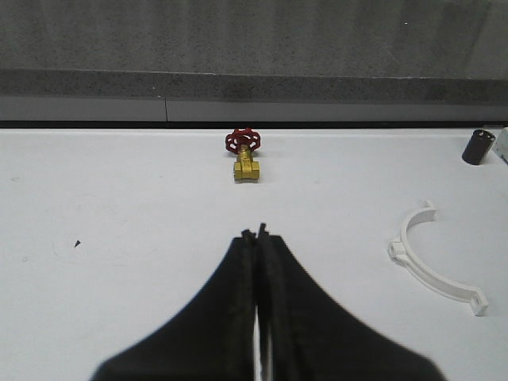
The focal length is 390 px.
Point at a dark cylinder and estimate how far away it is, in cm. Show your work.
Location: (479, 146)
Opposite edges: (469, 163), (486, 131)
Size in pixels = √((486 - 469)² + (163 - 131)²) = 36 px
Physical size ≈ 5.3 cm
Depth = focal length · physical size / size in pixels = 390 · 5.3 / 36 = 57.4 cm
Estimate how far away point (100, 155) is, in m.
0.554
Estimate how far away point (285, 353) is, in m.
0.068
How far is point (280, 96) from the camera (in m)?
0.605
